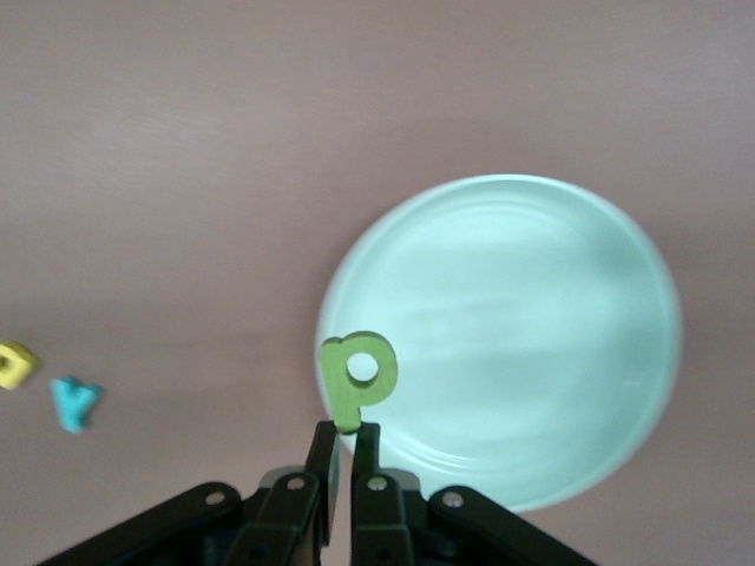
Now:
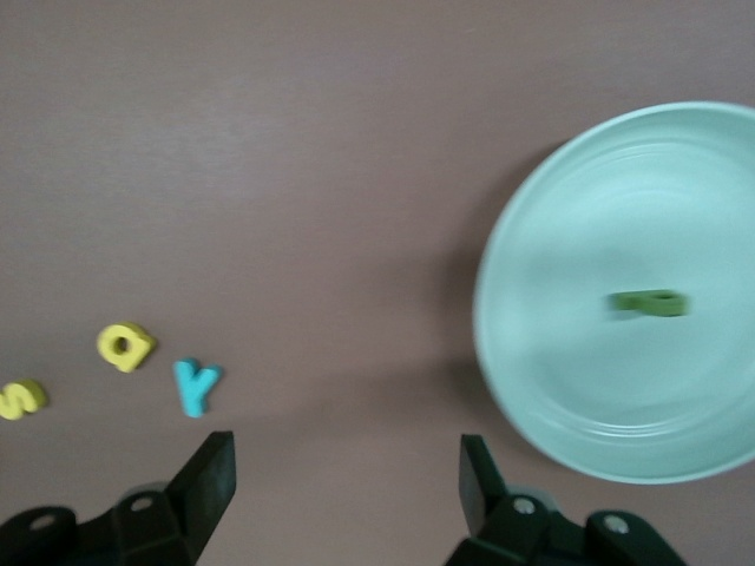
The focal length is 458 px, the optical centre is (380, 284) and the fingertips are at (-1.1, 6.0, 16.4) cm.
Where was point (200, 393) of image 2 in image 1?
[77, 409]
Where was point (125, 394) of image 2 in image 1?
[5, 408]
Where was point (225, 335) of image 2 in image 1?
[103, 357]
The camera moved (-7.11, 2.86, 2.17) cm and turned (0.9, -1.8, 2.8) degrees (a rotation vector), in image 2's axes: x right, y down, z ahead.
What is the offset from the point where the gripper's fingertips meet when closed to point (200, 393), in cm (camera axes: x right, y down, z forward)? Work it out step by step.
Match in image 1: (77, 409)
Lens distortion: small
Corrected for the turn = (77, 409) rotated by (-0.9, 1.8, -2.8) degrees = (102, 428)
Parallax in x = 102 − 200 = -98 px
Pixels from centre = 102 − 380 = -278 px
Depth = (focal length × move right − pixels from centre × move ahead) ÷ parallax = (458 × (-7.11) − (-278) × 2.17) ÷ (-98) = (-3256.38 − (-603.26)) ÷ (-98) = -2653.12 ÷ (-98) = 27.1 cm
Right of the camera = (x − centre x) × depth ÷ focal length = (200 − 380) × 27.1 ÷ 458 = -10.7 cm
Down from the camera = (y − centre y) × depth ÷ focal length = (393 − 284) × 27.1 ÷ 458 = 6.4 cm
Offset = (right, down, depth) − fingertips = (-10.7, 6.4, 27.1) − (-1.1, 6.0, 16.4) = (-9.6, 0.4, 10.7) cm
If I closed now, would that point be between the fingertips? no
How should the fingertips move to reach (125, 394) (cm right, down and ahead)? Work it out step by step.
Match in image 1: (5, 408)
Lens distortion: small
Corrected for the turn = (5, 408) rotated by (-0.9, 1.8, -2.8) degrees = (33, 430)
Parallax in x = 33 − 125 = -92 px
Pixels from centre = 33 − 380 = -347 px
Depth = (focal length × move right − pixels from centre × move ahead) ÷ parallax = (458 × (-7.11) − (-347) × 2.17) ÷ (-92) = (-3256.38 − (-752.99)) ÷ (-92) = -2503.39 ÷ (-92) = 27.2 cm
Right of the camera ≈ -15.3 cm
Down from the camera ≈ 6.6 cm
Offset = (right, down, depth) − fingertips = (-15.3, 6.6, 27.2) − (-1.1, 6.0, 16.4) = (-14.2, 0.6, 10.8) cm
If I closed now, would that point be between the fingertips? no
